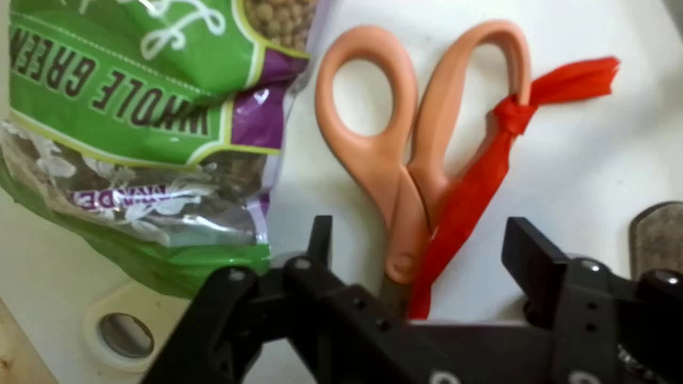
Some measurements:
For the spot at pixel (238, 210) versus the spot at pixel (160, 330), closer to the camera is the spot at pixel (238, 210).
In the comparison between the spot at pixel (78, 248) and the spot at pixel (548, 41), the closer to the camera is the spot at pixel (548, 41).
Measured from the camera, the spot at pixel (388, 164) is 6.6 inches away.
By my estimate, the spot at pixel (614, 145) is 6.3 inches from the camera.
The scene depth at the spot at pixel (396, 106) is 6.4 inches.
As the crow flies, the spot at pixel (238, 210) to the spot at pixel (78, 248) is 4.3 inches.
The 3D distance between the spot at pixel (388, 164) and the spot at pixel (614, 145) comes to 3.6 inches.
